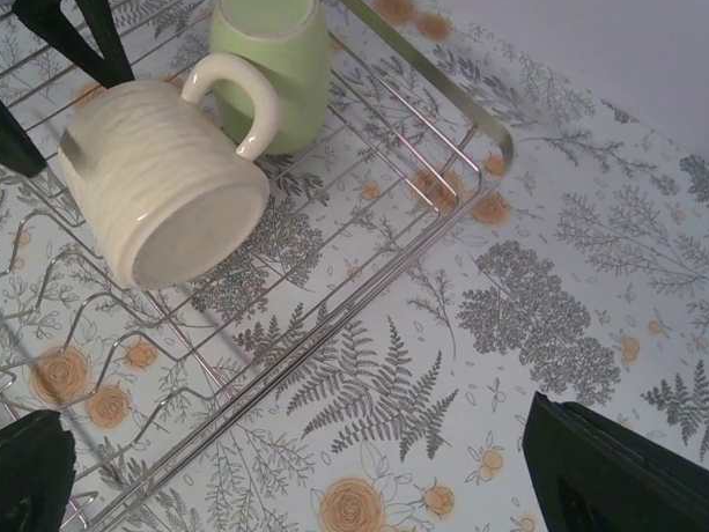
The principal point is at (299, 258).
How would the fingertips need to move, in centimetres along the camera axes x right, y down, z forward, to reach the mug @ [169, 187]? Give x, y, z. (-6.5, -6.8, 14.6)
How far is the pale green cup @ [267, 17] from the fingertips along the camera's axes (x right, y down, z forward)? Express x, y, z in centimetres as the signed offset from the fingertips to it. (-2.0, -16.8, 18.1)
